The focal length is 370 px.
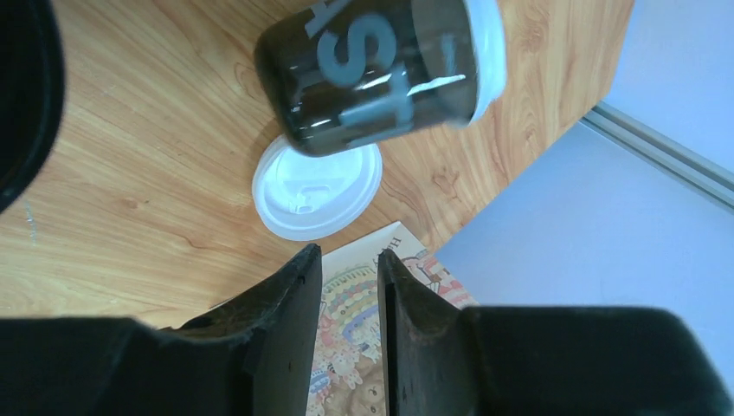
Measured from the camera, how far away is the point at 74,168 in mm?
177

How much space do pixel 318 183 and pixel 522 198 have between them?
42.1 centimetres

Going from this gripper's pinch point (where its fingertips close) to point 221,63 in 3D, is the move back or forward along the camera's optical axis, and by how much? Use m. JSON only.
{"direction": "forward", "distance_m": 0.036}

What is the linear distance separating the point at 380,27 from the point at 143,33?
0.104 metres

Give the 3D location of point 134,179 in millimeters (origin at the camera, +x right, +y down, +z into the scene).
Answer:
(-124, -14, 199)

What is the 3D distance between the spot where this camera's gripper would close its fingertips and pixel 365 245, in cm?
23.7

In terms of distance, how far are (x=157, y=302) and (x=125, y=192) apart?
109mm

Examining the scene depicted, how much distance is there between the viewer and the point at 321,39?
5.46 inches

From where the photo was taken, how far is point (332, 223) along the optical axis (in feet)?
0.949

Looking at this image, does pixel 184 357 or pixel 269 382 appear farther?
pixel 269 382

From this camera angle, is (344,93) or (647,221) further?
(647,221)

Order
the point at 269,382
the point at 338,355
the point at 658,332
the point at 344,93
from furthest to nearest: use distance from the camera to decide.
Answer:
the point at 338,355, the point at 344,93, the point at 269,382, the point at 658,332

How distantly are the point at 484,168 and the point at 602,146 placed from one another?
0.246m

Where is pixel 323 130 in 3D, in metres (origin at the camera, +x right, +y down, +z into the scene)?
(-0.017, -0.032, 0.155)

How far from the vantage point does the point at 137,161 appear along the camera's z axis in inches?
7.62

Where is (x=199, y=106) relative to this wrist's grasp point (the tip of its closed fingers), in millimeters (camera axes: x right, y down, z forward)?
(-80, -70, 44)

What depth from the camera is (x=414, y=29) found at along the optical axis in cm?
13.1

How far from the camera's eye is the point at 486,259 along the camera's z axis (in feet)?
1.870

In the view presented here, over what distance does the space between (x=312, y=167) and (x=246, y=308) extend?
0.595 feet

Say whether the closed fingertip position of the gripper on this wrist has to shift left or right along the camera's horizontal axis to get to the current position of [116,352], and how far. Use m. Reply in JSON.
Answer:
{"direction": "left", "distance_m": 0.017}

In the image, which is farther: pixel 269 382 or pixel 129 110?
pixel 129 110

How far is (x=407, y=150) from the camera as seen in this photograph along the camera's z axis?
1.089 feet

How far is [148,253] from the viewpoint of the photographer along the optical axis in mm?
238

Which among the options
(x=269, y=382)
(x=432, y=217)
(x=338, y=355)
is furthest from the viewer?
(x=432, y=217)

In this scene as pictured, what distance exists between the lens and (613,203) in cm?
52.9

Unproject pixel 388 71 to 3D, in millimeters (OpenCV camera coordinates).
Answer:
(9, -49, 136)

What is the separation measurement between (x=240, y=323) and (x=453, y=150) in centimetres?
34.1
